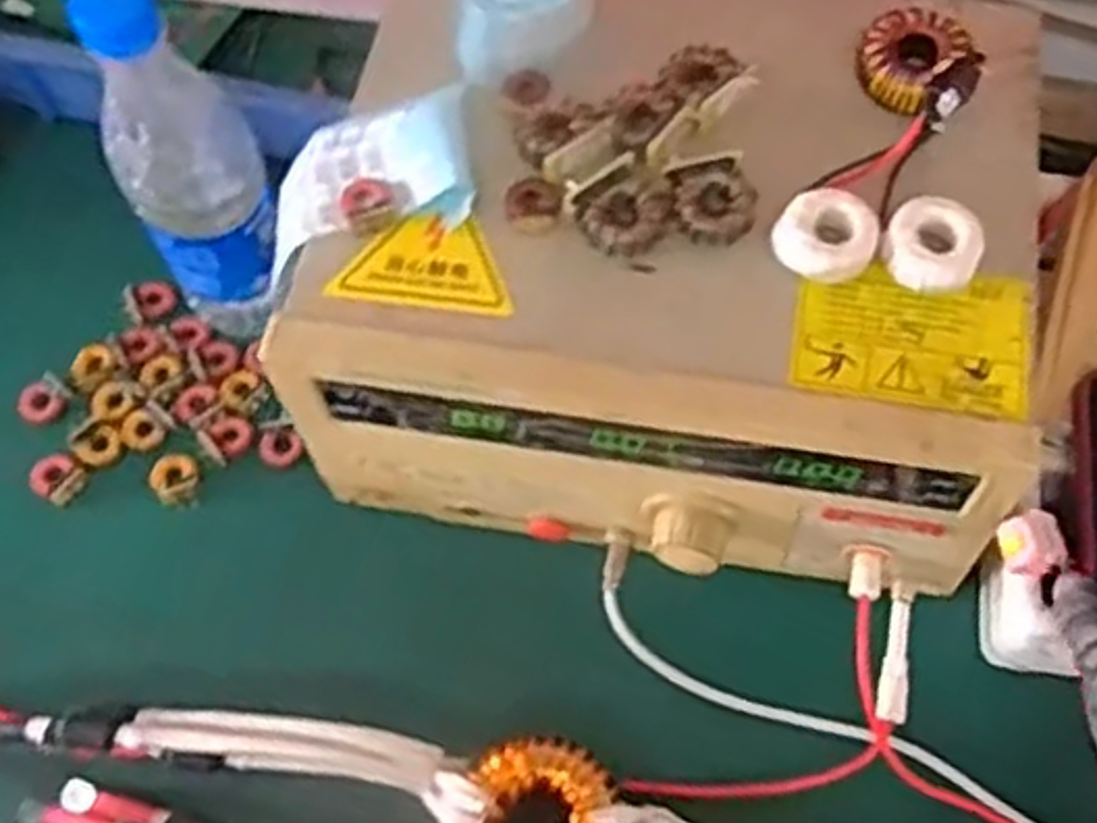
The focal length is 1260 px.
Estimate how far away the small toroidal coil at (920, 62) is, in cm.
58.4
